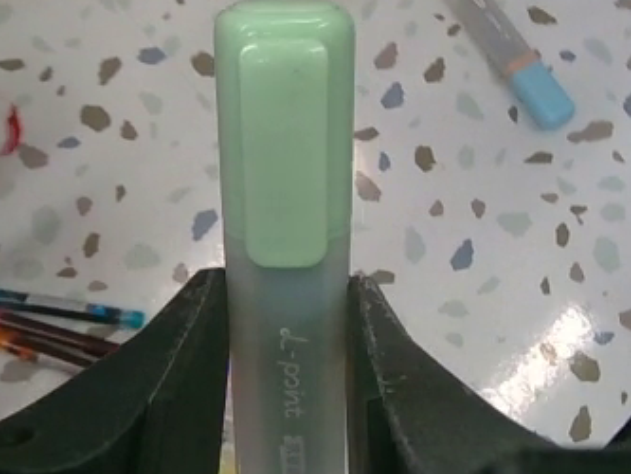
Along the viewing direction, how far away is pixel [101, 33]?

0.432 m, roughly.

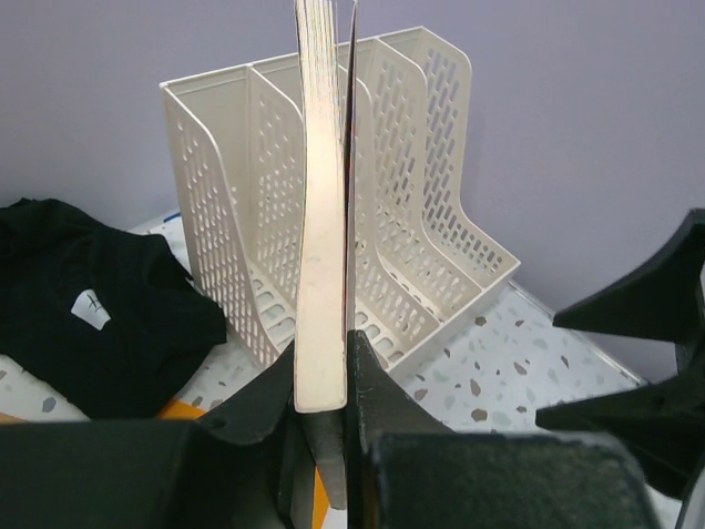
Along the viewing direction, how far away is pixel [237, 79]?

0.389 m, roughly.

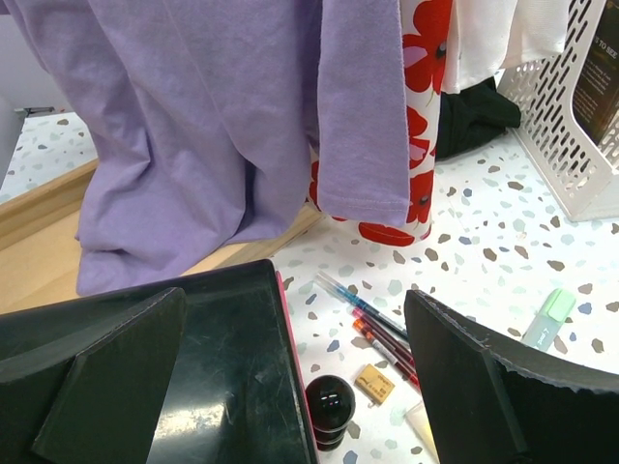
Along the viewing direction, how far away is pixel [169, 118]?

0.336 m, roughly.

